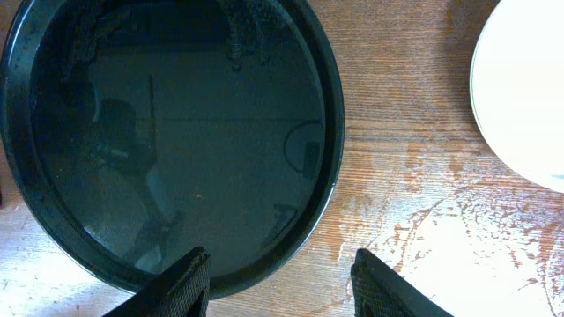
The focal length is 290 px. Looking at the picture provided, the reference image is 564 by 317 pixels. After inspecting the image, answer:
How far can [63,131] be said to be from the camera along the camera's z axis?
32.1 centimetres

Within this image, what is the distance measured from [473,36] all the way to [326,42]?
0.407ft

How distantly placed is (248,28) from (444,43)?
0.571 ft

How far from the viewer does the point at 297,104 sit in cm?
27.0

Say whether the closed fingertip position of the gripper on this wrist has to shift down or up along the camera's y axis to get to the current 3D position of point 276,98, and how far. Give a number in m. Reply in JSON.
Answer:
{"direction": "up", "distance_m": 0.091}

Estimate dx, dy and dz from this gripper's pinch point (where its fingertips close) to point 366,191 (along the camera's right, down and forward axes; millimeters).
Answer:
(82, -3, 174)

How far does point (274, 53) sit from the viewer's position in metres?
0.268

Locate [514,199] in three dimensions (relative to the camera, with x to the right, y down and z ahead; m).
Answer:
(0.204, 0.037, 0.246)

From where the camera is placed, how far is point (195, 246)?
307 mm

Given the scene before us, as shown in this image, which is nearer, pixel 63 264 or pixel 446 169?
pixel 446 169

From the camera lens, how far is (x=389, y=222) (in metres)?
0.268

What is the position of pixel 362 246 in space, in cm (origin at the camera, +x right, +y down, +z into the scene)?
(8.0, 8.7, 27.6)

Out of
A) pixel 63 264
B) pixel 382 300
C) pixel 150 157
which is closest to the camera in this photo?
pixel 382 300

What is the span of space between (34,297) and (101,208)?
0.540 ft

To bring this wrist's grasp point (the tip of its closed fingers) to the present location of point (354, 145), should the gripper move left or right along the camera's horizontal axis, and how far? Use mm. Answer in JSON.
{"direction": "right", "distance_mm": 70}

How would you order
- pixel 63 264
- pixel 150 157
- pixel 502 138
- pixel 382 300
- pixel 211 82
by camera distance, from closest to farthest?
pixel 382 300
pixel 502 138
pixel 211 82
pixel 150 157
pixel 63 264

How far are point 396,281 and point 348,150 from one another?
204 mm

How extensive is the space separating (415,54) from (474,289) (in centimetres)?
22.1

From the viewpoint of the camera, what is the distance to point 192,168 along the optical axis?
29.8 cm

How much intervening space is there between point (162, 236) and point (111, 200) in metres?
0.073

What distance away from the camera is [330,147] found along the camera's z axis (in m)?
0.254

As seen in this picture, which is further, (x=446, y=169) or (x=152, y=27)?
(x=152, y=27)

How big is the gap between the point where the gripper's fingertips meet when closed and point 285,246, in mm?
188

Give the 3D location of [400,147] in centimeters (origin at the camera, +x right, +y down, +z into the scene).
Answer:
(11.0, -0.9, 25.8)

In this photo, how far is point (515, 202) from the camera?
24.6 cm

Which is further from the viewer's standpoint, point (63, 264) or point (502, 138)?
point (63, 264)

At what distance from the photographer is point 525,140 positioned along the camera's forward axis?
0.767 feet
